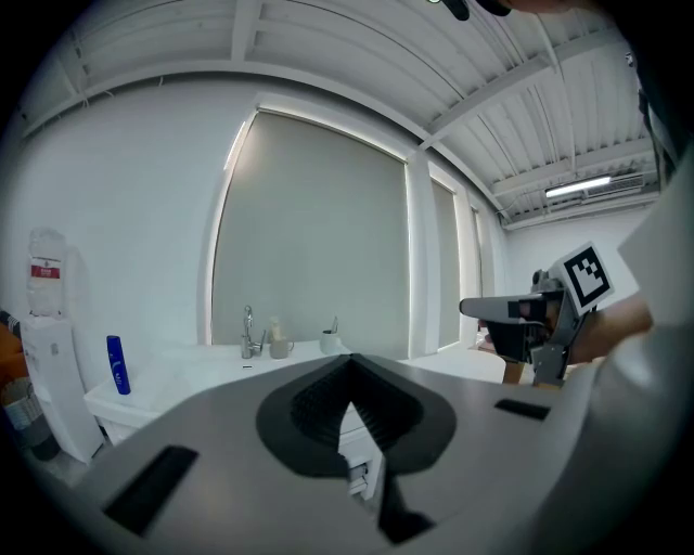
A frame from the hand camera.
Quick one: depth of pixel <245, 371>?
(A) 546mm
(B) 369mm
A

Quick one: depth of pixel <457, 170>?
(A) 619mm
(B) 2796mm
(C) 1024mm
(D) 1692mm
D

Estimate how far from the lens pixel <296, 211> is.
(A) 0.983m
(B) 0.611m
A

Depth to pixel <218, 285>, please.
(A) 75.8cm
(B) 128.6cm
A

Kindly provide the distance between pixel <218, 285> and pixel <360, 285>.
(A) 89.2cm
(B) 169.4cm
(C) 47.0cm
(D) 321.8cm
A

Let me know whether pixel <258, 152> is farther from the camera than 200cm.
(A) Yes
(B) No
B

